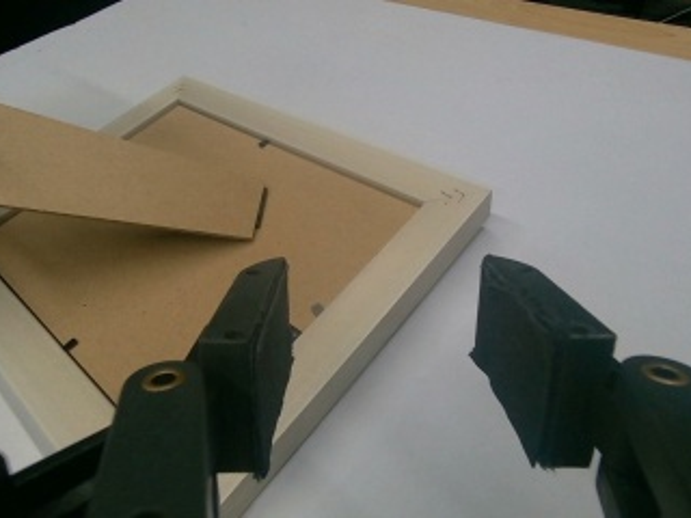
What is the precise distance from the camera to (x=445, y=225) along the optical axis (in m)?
0.216

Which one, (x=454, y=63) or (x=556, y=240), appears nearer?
(x=556, y=240)

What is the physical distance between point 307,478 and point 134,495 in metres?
0.132

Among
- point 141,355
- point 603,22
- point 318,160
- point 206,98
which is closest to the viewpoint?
point 141,355

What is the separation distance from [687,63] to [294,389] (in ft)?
1.111

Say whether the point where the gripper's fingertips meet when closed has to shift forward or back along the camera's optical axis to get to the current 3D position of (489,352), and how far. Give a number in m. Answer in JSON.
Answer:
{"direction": "back", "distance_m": 0.019}

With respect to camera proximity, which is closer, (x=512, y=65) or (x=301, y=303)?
(x=301, y=303)

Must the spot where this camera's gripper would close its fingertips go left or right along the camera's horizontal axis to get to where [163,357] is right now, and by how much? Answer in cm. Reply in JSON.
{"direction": "left", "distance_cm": 8.4}

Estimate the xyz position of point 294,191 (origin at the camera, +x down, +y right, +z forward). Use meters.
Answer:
(-0.037, -0.027, 0.255)

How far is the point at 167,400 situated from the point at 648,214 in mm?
245

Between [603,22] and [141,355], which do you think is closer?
[141,355]

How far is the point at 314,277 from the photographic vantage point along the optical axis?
212 mm

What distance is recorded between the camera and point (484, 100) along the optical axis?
313mm

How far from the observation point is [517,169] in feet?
0.866

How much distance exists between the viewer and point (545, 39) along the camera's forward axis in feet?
1.180

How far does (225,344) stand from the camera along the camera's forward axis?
0.070m

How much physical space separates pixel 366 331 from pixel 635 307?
11.5 cm

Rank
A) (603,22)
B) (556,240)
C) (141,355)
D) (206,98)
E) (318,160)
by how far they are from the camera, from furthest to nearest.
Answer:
(603,22)
(206,98)
(318,160)
(556,240)
(141,355)

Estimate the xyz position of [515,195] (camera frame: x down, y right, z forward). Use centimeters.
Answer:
(-3.4, 9.0, 25.0)

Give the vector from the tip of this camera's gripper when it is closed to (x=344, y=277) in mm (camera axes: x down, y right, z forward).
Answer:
(2, -9, 97)

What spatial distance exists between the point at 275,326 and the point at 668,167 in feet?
0.847

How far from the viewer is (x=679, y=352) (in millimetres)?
182

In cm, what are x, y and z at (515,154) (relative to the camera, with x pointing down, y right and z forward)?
(-6.1, 9.9, 27.3)

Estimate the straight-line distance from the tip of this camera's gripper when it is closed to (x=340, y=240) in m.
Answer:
0.114

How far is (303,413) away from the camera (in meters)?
0.168

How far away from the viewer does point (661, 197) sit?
0.237 m

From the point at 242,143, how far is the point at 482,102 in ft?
0.524
